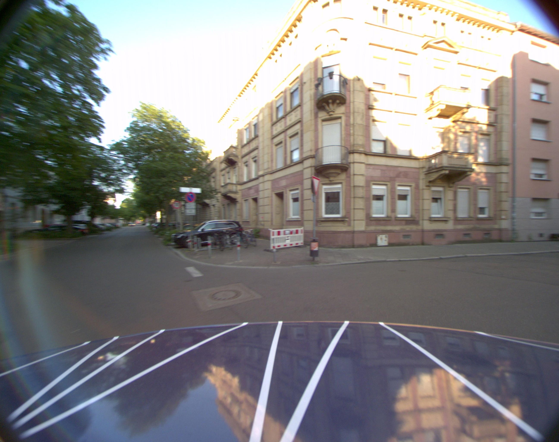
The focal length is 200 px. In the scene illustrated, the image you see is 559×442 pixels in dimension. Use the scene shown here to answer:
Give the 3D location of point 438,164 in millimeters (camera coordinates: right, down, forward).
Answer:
(8653, -3239, 10779)

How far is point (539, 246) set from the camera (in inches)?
474

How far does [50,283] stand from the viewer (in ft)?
18.3

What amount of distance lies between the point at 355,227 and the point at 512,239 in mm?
11682

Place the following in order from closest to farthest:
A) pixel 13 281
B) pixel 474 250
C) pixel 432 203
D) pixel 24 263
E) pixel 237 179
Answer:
pixel 13 281 < pixel 24 263 < pixel 474 250 < pixel 432 203 < pixel 237 179

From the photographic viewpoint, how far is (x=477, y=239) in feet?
40.8

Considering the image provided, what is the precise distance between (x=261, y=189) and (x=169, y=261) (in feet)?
29.0

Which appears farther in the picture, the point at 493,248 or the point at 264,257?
the point at 493,248

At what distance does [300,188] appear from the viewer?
39.7 ft

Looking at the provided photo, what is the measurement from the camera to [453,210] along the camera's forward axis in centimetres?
1190

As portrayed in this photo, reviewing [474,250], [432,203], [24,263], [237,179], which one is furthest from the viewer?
[237,179]

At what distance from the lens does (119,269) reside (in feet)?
23.9

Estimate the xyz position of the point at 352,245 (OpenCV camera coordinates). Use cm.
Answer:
(385, 118, 1044)

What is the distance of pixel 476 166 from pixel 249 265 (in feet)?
50.6

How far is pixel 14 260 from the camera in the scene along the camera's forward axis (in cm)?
959

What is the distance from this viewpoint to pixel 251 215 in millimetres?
17526

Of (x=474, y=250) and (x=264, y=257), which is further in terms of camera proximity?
(x=474, y=250)

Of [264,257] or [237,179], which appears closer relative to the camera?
[264,257]

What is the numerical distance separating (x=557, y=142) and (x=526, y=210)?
19.1ft

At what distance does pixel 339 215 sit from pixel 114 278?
32.2 ft

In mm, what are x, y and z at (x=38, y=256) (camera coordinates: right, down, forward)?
(-13197, 1780, 10689)

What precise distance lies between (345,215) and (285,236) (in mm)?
3415

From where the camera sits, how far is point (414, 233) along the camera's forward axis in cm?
1132
